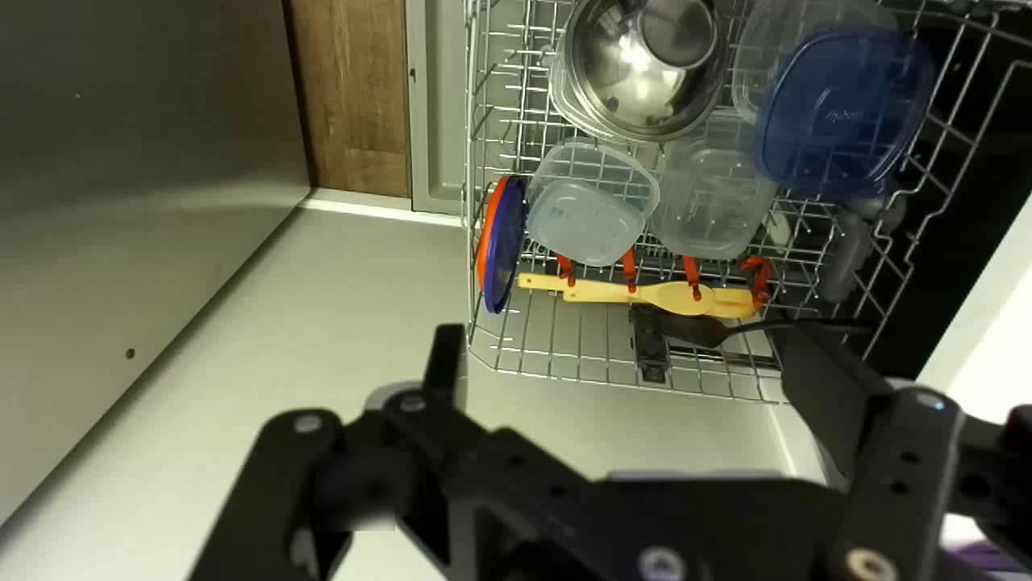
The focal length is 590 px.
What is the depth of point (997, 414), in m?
0.501
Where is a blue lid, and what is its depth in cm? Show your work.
Pixel: (846, 113)
Edges: (778, 76), (908, 141)
Apparent size = √((908 - 778)² + (141 - 76)²) = 145 px
Physical size ≈ 15.9 cm
Distance from the camera = focal length · physical size / apparent size = 590 · 15.9 / 145 = 64.7 cm
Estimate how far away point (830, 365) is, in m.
0.137
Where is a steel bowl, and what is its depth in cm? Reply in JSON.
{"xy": [645, 69], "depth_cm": 65.3}
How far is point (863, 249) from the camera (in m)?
0.748
